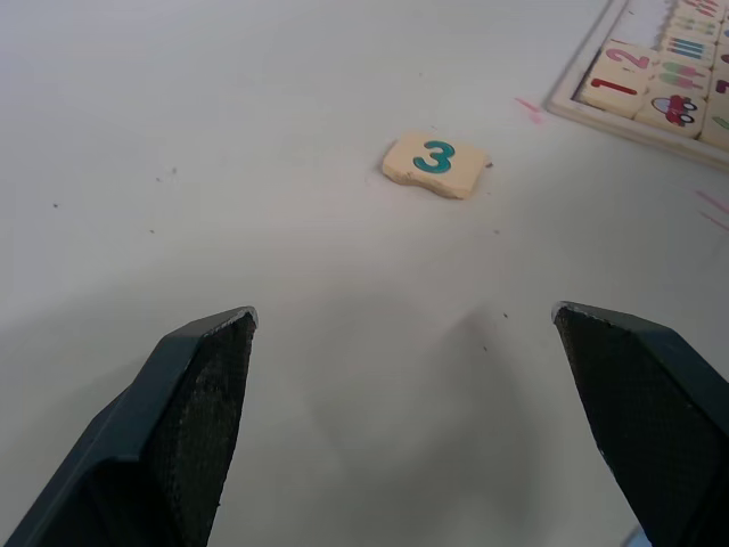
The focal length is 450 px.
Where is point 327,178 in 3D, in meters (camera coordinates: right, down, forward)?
(-0.014, -0.034, 0.164)

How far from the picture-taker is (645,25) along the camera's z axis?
0.27 m

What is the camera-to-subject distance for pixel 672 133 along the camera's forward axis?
195 millimetres

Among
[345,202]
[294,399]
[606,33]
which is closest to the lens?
[294,399]

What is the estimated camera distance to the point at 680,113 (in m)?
0.20

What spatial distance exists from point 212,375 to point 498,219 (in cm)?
11.5

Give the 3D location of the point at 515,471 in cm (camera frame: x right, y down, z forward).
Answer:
(3.5, 4.7, 10.3)

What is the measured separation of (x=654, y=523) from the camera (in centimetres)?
6.8

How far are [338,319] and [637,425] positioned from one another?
0.247 ft

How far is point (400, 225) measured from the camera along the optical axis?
152mm

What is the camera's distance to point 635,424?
73 mm

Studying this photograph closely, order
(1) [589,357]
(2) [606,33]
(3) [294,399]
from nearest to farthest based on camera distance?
(1) [589,357], (3) [294,399], (2) [606,33]

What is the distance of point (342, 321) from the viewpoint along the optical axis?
12.5 centimetres

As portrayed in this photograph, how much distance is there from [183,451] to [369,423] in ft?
0.18

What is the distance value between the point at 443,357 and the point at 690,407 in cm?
6.5

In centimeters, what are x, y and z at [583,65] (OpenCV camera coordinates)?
(11.4, -10.8, 23.2)

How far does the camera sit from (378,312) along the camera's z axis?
0.13 m

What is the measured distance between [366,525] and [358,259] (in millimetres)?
74

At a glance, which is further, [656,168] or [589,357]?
[656,168]

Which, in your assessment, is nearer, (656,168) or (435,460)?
(435,460)

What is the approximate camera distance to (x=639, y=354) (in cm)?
7.2

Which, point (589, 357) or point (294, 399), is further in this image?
point (294, 399)

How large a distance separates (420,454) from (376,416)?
0.045 ft
